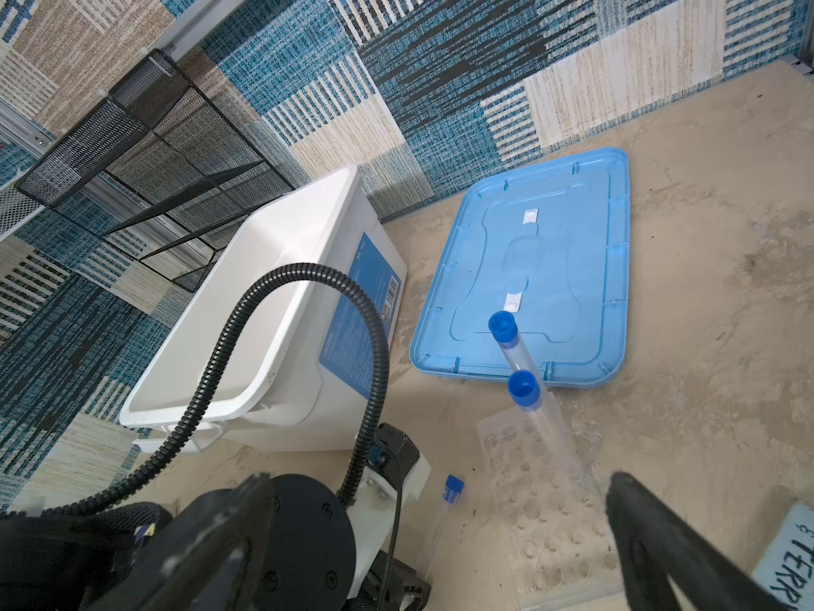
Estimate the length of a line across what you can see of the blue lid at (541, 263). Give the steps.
Physical size: about 25.1 cm
Edge pixels: (440, 258), (628, 269)
Size in the image = sqrt((628 - 440)^2 + (269 - 258)^2) = 188 px
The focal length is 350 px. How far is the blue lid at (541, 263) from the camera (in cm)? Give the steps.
Distance = focal length * physical size / size in the image = 350 * 25.1 / 188 = 46.7 cm
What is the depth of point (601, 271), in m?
0.382
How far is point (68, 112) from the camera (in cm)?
62.2
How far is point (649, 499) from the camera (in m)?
0.081
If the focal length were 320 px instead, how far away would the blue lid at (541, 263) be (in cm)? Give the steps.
Distance = focal length * physical size / size in the image = 320 * 25.1 / 188 = 42.7 cm
